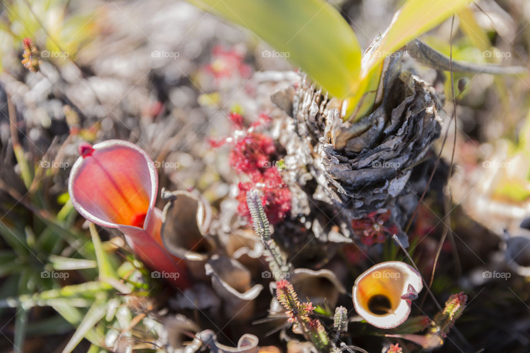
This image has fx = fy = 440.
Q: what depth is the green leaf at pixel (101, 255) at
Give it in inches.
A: 9.1
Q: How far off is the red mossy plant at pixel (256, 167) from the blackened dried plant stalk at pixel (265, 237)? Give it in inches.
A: 1.9
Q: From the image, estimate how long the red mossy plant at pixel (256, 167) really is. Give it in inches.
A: 2.3
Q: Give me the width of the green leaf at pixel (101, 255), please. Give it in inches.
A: 0.2
